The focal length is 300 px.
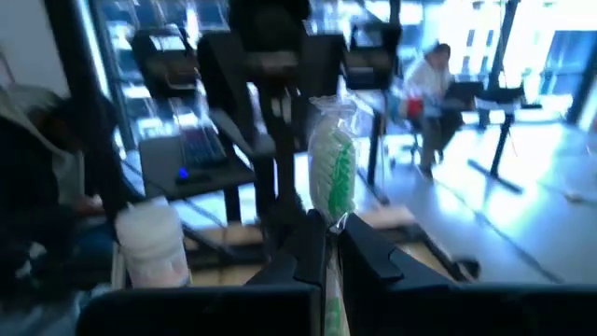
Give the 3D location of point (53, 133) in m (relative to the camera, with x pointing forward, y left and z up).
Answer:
(1.041, 0.874, 0.116)

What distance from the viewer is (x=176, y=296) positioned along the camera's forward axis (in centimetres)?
3.5

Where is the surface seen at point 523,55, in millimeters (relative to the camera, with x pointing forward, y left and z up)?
(3980, -2908, 1483)

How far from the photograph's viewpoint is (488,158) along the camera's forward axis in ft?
11.446

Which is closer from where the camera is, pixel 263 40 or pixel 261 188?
pixel 263 40

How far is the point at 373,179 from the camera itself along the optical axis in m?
2.924

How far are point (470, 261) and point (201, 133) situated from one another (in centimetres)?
113.0

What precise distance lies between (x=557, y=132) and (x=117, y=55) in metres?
5.985

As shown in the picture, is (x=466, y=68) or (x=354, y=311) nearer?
(x=354, y=311)

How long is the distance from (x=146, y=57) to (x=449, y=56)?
133.21 inches

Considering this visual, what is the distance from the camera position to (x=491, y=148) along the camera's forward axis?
3.703 meters

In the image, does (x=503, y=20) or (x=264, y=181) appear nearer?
(x=264, y=181)

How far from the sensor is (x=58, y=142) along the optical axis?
1065 millimetres

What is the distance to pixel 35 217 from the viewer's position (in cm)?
100.8

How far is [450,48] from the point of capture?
3.007 metres

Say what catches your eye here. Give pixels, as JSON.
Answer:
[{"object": "clear wrapper", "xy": [334, 158]}]

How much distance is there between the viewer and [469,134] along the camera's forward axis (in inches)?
159.14

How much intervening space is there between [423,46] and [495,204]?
2004mm
